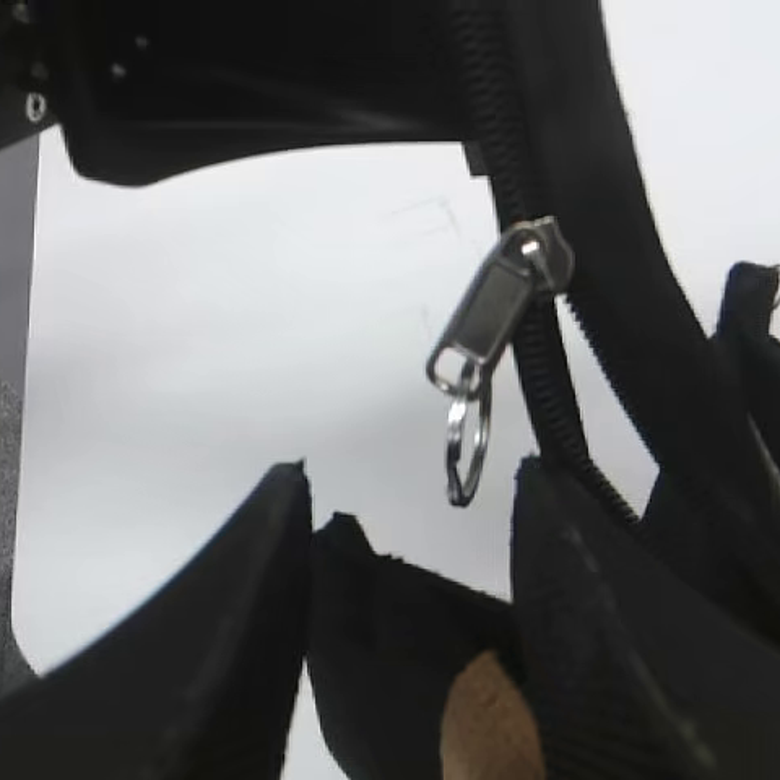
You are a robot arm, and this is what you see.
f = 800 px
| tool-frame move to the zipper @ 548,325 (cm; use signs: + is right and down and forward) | 2, -3, 1 |
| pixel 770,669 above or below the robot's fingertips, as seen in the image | below |
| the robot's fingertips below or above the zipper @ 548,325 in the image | below |
